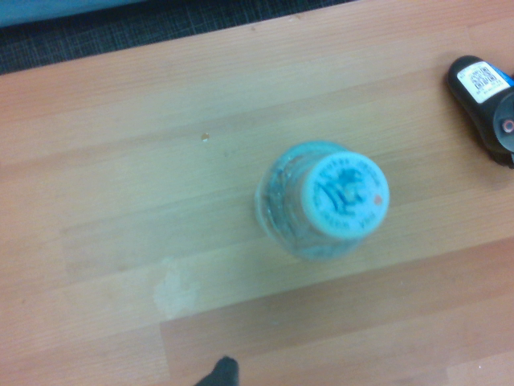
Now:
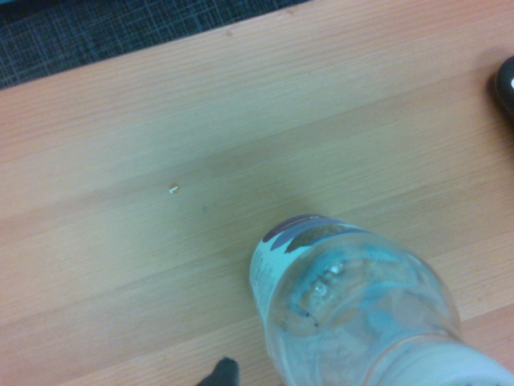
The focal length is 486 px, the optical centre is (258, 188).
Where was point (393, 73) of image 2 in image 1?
[372, 66]
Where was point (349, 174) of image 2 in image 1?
[335, 138]
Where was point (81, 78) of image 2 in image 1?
[145, 53]
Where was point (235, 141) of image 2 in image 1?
[252, 106]
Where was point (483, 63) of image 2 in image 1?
[441, 63]
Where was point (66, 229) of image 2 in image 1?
[124, 160]
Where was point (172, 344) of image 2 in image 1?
[194, 252]
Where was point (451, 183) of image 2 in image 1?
[412, 151]
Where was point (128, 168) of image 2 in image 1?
[173, 120]
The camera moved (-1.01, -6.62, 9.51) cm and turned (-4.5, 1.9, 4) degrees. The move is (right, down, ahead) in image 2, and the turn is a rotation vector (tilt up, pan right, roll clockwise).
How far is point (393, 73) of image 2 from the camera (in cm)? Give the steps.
Match in image 1: (372, 66)
Lens distortion: small
Without the rotation = (372, 66) rotated by (4.5, -1.9, -4) degrees = (347, 18)
Parallax in y = 18 - 73 = -55 px
Pixels from centre = 18 - 188 = -170 px
Depth = (focal length * move down - pixels from centre * move ahead) / parallax = (486 * (-6.62) - (-170) * 9.51) / (-55) = (-3217.32 - (-1616.7)) / (-55) = -1600.62 / (-55) = 29.1 cm
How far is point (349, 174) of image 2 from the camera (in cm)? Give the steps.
Match in image 1: (335, 138)
Lens distortion: small
Without the rotation = (335, 138) rotated by (4.5, -1.9, -4) degrees = (314, 95)
Parallax in y = 95 - 174 = -79 px
Pixels from centre = 95 - 188 = -93 px
Depth = (focal length * move down - pixels from centre * move ahead) / parallax = (486 * (-6.62) - (-93) * 9.51) / (-79) = (-3217.32 - (-884.43)) / (-79) = -2332.89 / (-79) = 29.5 cm
